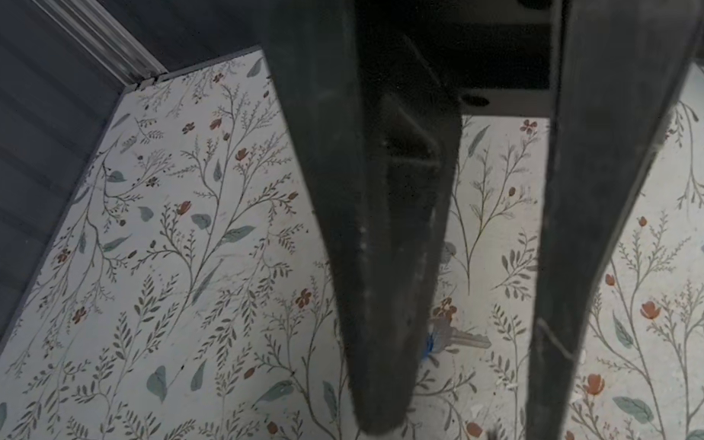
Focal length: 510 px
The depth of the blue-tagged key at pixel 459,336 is 354 millimetres.
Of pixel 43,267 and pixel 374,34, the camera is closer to pixel 374,34.
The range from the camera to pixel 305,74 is 93 millimetres.
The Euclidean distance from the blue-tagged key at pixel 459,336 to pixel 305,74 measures 291 millimetres.
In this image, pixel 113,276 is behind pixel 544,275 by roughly 503 millimetres.
